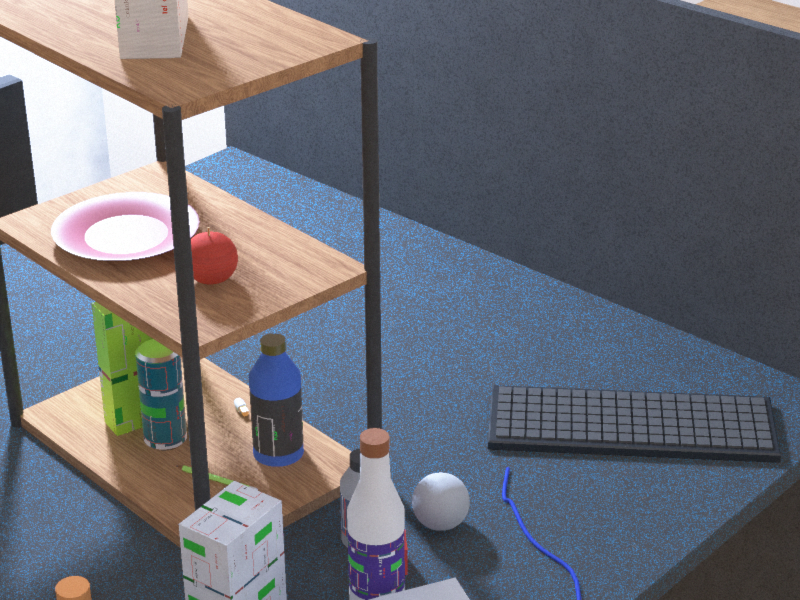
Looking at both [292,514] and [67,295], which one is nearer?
[292,514]

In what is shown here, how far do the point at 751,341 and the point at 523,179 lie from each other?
41.1cm

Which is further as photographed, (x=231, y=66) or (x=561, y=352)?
(x=561, y=352)

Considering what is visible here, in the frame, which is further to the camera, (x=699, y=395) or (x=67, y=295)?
(x=67, y=295)

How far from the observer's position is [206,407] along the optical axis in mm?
2162

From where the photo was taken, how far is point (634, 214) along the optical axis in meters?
2.329

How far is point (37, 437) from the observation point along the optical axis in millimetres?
2131

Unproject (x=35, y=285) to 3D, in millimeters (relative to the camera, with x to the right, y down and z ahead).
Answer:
(-531, -21, 2470)

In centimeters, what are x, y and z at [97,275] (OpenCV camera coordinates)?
(-33.9, -2.7, 190.2)

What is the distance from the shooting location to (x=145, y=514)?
77.87 inches

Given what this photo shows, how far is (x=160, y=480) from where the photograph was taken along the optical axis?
6.648 feet

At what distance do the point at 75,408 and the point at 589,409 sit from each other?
0.654 metres

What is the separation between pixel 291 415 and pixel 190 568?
31.5cm

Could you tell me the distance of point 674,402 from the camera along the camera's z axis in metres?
2.165

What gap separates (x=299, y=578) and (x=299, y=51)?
585 mm

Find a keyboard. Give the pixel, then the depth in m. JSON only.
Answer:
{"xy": [633, 423], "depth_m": 2.128}

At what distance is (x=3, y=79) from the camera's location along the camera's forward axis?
2820mm

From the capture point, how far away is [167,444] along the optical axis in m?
2.071

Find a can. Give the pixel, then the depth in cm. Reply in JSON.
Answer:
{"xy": [161, 396], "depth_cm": 203.5}
